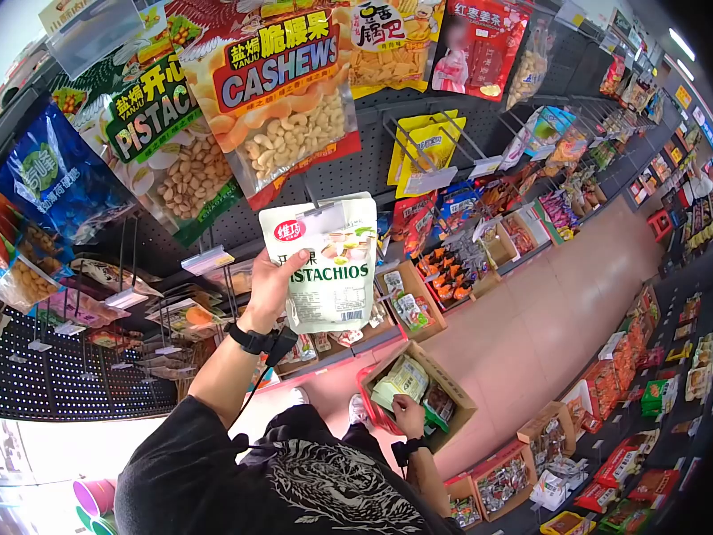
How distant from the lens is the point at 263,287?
367mm

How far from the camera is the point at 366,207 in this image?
35.3cm

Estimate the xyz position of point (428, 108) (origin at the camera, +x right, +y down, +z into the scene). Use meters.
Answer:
(0.149, -0.310, 0.460)

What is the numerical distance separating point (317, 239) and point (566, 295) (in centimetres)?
222.1

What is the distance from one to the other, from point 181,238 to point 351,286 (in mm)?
249

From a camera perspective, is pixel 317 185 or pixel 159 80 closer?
pixel 159 80

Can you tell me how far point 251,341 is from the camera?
36.8 centimetres

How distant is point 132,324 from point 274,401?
2.741 ft

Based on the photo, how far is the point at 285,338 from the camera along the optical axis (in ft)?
1.33

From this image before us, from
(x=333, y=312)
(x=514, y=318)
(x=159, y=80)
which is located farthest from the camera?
(x=514, y=318)

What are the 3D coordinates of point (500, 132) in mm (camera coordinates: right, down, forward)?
(430, -388, 650)

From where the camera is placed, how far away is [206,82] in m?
0.16

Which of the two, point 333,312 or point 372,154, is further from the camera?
point 372,154

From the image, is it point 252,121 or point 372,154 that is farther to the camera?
point 372,154

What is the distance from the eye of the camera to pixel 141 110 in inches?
6.09

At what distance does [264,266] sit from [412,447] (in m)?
0.52

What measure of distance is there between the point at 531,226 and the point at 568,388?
125.7cm

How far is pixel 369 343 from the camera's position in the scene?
1.29 metres

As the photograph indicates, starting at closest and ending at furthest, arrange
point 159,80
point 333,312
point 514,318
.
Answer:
point 159,80 < point 333,312 < point 514,318

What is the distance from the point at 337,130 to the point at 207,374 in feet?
1.30

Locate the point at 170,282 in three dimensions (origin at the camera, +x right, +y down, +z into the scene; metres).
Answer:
(-0.487, 0.043, 0.601)

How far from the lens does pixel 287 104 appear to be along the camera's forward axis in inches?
9.06

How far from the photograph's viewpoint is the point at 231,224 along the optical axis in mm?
585
